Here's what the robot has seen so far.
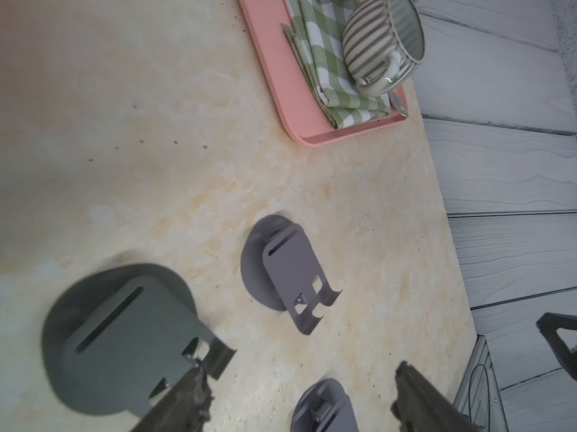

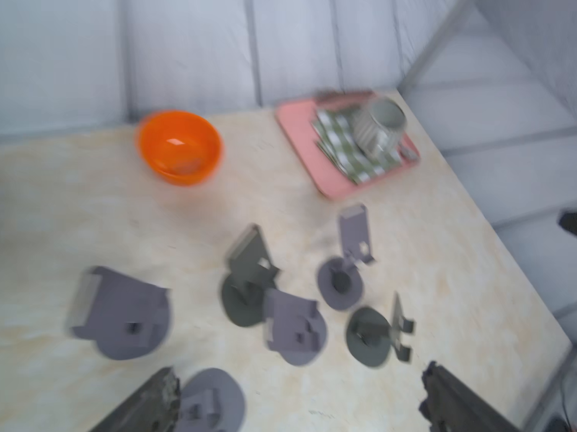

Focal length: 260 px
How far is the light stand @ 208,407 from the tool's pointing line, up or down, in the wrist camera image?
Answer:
Moving 22.4 centimetres down aligns it.
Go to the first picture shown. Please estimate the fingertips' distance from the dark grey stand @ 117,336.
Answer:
About 11.9 centimetres straight-line.
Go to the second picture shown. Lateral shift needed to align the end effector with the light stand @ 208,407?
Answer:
Best guess: 10.2 centimetres left.
